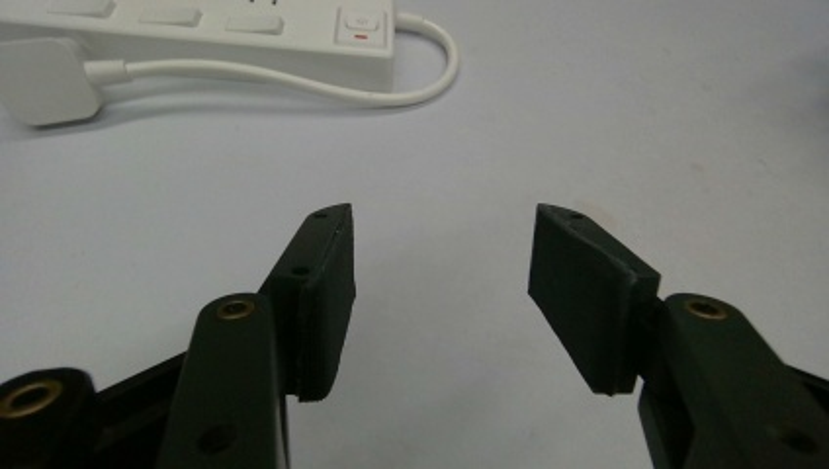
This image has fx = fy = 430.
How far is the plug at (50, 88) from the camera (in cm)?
19.5
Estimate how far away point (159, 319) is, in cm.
16.4
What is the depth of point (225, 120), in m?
0.224
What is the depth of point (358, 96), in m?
0.231
